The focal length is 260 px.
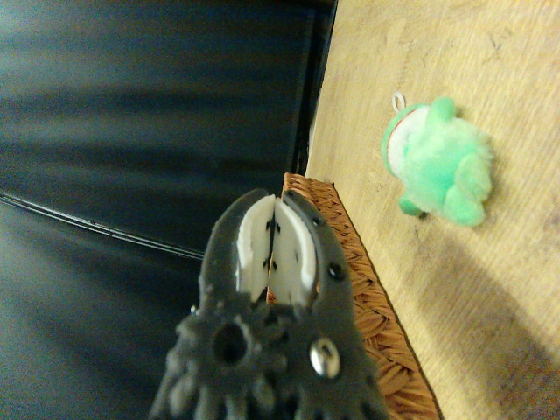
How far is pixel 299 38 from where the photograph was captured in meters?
0.557

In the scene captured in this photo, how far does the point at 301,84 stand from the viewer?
575 mm
